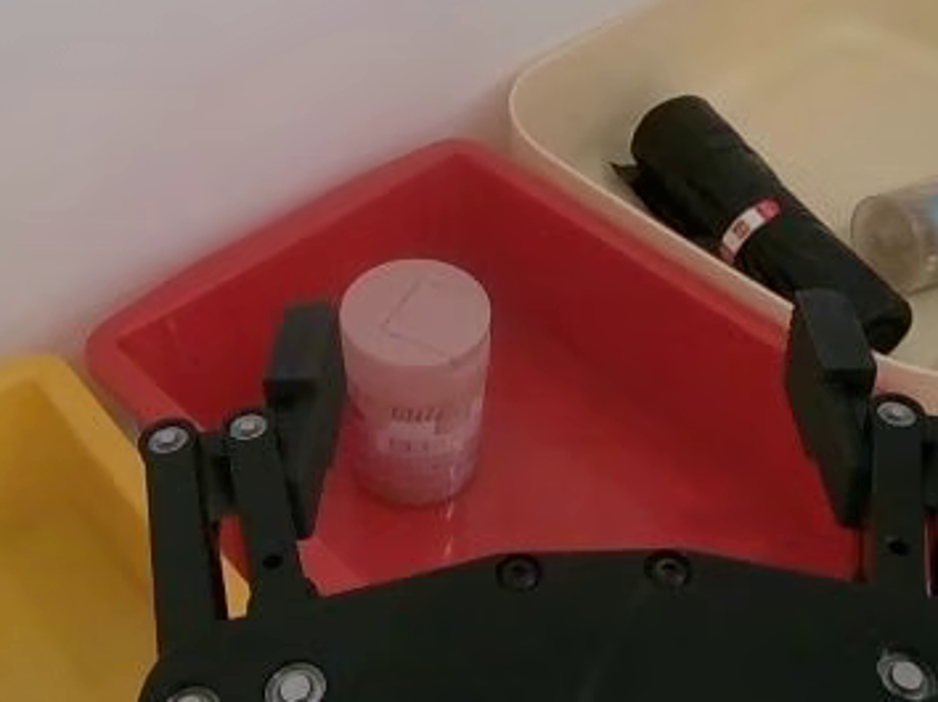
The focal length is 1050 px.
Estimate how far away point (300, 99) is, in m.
0.391
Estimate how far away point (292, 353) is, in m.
0.161
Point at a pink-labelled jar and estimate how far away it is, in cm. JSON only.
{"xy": [417, 316], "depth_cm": 34.6}
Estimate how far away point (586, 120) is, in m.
0.539
